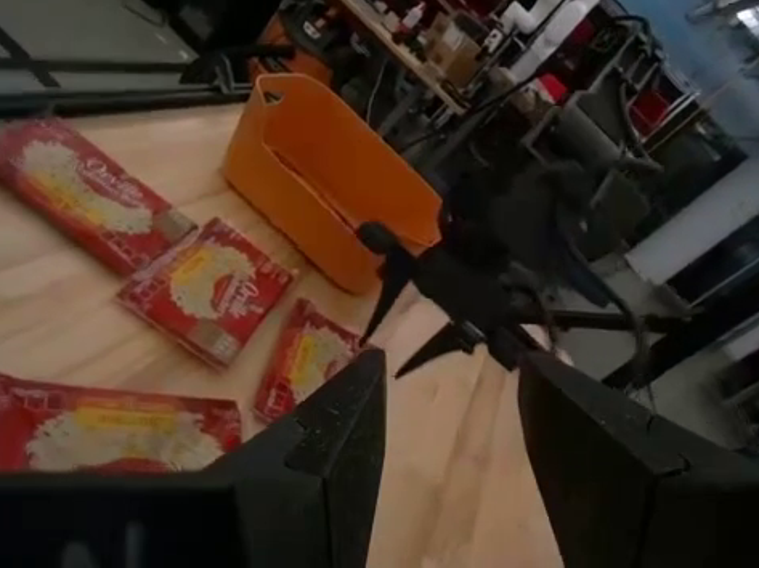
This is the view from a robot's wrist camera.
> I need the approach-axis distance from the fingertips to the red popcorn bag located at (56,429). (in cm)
17.2 centimetres
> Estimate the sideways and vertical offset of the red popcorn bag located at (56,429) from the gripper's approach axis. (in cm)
Left 23.0 centimetres; down 13.8 centimetres
